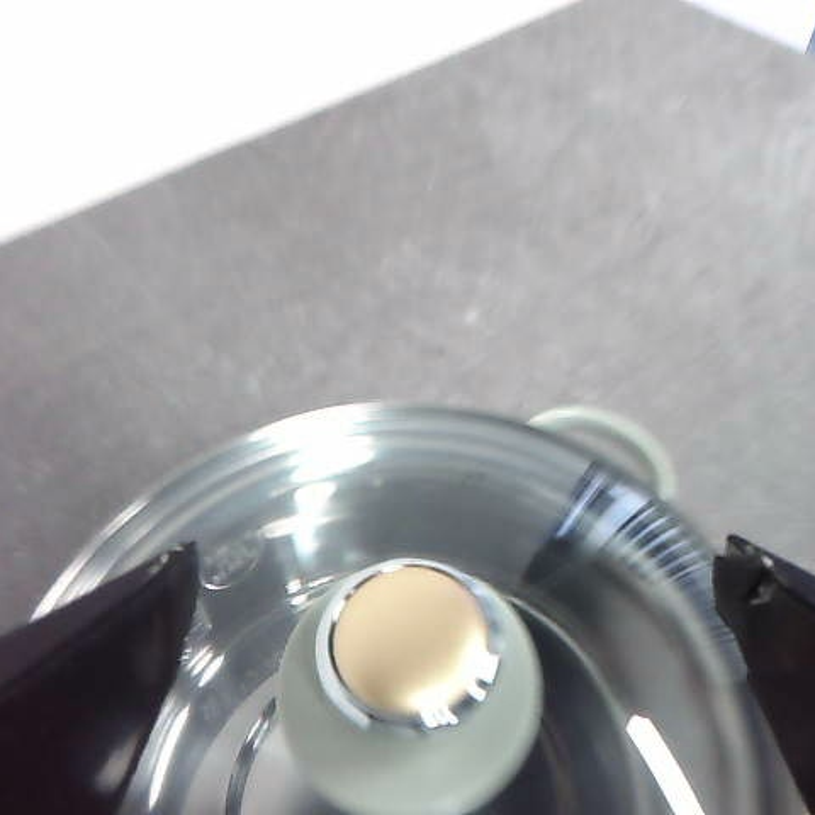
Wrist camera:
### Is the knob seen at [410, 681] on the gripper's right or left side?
With the gripper as reference, the knob seen at [410, 681] sits to the left.

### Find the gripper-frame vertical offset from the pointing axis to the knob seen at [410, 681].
The gripper's vertical error to the knob seen at [410, 681], expressed in its own frame, is 2.2 inches down.

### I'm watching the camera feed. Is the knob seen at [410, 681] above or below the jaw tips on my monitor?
In the photo, the knob seen at [410, 681] is below the jaw tips.

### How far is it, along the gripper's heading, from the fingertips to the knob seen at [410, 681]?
Ignoring sideways offset, the knob seen at [410, 681] is ahead of the fingertips along the tool axis by 1.5 inches.

